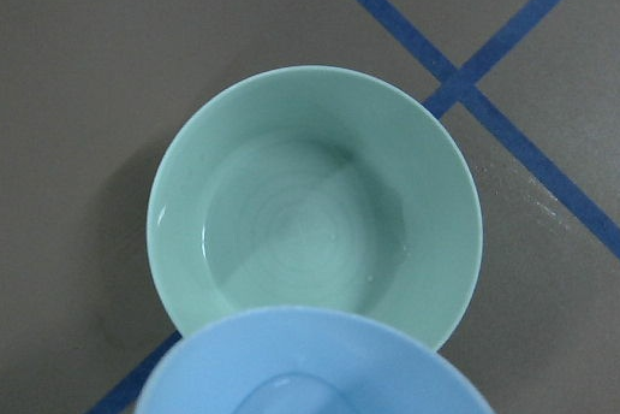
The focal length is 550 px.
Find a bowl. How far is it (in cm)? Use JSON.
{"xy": [310, 188], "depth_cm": 23.6}
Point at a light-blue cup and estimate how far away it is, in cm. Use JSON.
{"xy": [286, 409], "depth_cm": 15.8}
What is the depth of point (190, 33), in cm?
25.0
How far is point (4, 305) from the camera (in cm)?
24.0
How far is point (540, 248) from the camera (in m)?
0.237
